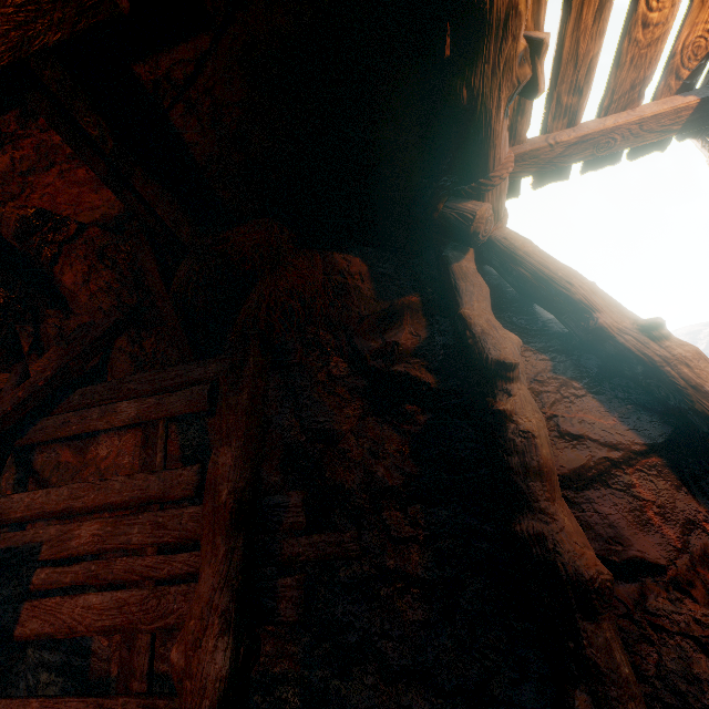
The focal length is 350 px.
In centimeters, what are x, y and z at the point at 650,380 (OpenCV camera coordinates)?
(199, 17, 238)

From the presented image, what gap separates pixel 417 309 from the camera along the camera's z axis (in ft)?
10.9

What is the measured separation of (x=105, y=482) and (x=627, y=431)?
3.97m

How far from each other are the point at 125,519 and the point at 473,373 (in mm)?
2875

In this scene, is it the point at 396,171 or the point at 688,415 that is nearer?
the point at 688,415

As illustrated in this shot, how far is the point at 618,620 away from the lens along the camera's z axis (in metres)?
2.03

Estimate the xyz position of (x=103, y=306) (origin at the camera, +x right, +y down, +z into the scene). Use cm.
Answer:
(-246, -47, 347)

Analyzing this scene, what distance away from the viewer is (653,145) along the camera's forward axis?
329 centimetres

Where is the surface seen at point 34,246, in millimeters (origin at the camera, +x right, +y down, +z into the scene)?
(-2853, -964, 3164)

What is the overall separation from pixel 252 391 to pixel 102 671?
2.55 metres

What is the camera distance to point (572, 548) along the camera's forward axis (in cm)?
192

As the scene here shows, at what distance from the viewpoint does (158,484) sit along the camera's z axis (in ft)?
9.05

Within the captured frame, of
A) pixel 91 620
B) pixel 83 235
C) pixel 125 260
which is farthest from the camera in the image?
pixel 125 260

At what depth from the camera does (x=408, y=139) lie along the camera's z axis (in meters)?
2.69

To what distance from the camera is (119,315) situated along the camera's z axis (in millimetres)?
3398

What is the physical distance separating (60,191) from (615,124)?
4623 millimetres

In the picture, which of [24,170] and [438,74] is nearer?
[438,74]

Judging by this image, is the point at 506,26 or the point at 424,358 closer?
the point at 506,26

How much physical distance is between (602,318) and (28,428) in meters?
5.15

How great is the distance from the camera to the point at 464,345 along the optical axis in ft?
9.32

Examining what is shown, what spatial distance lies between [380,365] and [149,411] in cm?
211

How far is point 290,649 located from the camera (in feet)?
8.30

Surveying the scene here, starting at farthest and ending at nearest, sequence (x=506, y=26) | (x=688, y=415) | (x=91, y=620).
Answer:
(x=91, y=620), (x=688, y=415), (x=506, y=26)
